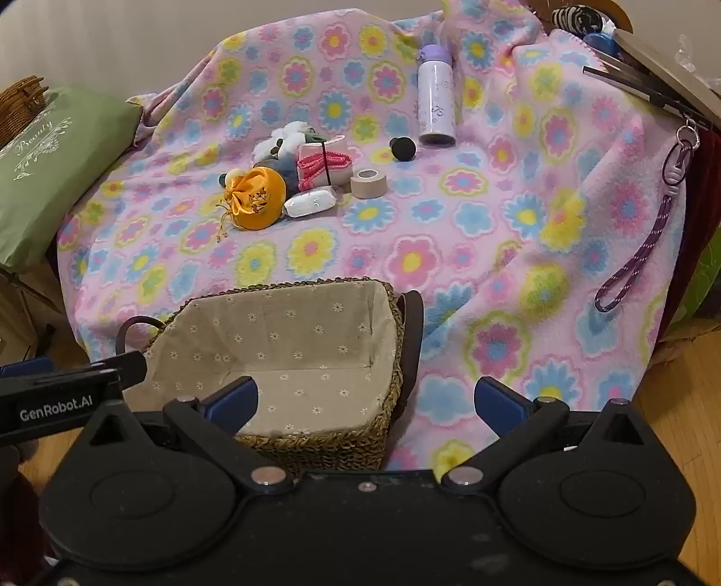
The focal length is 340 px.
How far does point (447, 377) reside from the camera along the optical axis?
302 mm

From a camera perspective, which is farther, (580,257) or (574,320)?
(574,320)

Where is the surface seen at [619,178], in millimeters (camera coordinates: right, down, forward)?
(204, -98, 205)

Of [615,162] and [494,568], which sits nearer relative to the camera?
[494,568]

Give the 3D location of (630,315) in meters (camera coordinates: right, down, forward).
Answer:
(0.225, 0.014, 0.226)

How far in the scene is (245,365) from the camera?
0.369m

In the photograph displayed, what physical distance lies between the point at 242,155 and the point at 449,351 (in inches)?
20.38

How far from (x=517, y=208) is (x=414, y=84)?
0.325 m

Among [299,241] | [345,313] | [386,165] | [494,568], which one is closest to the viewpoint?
[494,568]

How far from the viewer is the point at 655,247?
196 mm

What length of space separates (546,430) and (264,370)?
1.110ft

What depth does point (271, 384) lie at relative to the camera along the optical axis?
34.3 cm

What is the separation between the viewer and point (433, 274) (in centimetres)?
32.5

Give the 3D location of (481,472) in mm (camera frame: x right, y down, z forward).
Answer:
(22, 33, 56)

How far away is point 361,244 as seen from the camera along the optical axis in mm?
356

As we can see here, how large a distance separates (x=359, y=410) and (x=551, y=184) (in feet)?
1.016

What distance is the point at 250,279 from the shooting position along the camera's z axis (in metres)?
0.353

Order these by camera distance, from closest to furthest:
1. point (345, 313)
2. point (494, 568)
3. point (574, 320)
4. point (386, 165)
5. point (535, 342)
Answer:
point (494, 568)
point (574, 320)
point (535, 342)
point (345, 313)
point (386, 165)

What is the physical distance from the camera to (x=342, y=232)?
371 mm

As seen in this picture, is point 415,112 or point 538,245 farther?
point 415,112

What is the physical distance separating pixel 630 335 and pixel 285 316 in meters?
0.338

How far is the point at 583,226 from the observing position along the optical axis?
23.6cm

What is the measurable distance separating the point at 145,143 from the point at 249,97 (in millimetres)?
288
